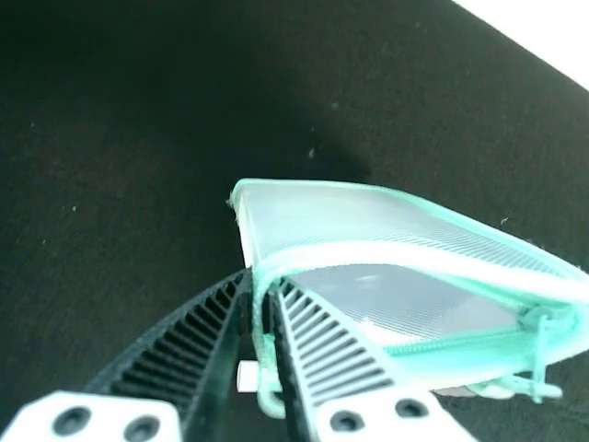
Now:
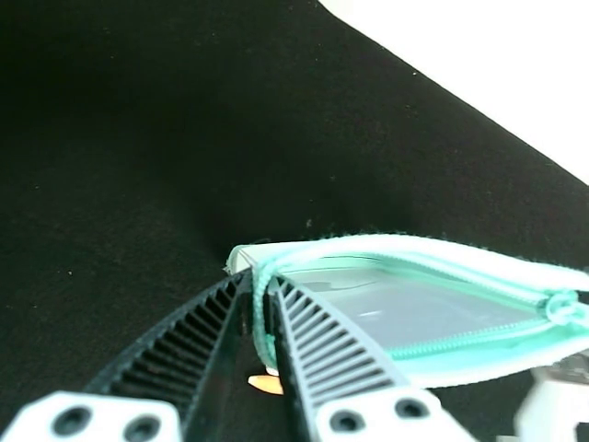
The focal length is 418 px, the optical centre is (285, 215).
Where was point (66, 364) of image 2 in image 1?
[79, 294]
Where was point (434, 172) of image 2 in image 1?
[444, 96]
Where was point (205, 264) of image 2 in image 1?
[207, 198]
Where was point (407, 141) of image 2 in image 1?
[415, 62]
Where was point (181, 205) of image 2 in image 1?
[179, 139]
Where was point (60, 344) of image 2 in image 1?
[71, 277]
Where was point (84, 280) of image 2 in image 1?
[88, 215]
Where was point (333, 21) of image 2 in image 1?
out of view
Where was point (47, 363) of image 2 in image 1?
[60, 294]
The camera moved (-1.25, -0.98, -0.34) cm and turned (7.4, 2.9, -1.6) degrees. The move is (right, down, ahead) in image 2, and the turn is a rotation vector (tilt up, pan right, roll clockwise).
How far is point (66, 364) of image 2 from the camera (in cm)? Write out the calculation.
Match in image 1: (79, 294)
Lens distortion: small
Corrected for the turn = (79, 294) rotated by (-7.4, -2.9, 1.6) degrees = (41, 348)
Parallax in x = 41 - 66 = -25 px
Pixels from centre = 41 - 285 = -244 px
Depth = (focal length × move right - pixels from centre × move ahead) / parallax = (418 × (-1.25) - (-244) × (-0.34)) / (-25) = (-522.5 - 82.96) / (-25) = -605.46 / (-25) = 24.2 cm
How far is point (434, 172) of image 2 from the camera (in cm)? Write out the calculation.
Match in image 1: (444, 96)
Lens distortion: small
Corrected for the turn = (444, 96) rotated by (-7.4, -2.9, 1.6) degrees = (419, 158)
Parallax in x = 419 - 434 = -15 px
Pixels from centre = 419 - 285 = 134 px
Depth = (focal length × move right - pixels from centre × move ahead) / parallax = (418 × (-1.25) - 134 × (-0.34)) / (-15) = (-522.5 - (-45.56)) / (-15) = -476.94 / (-15) = 31.8 cm
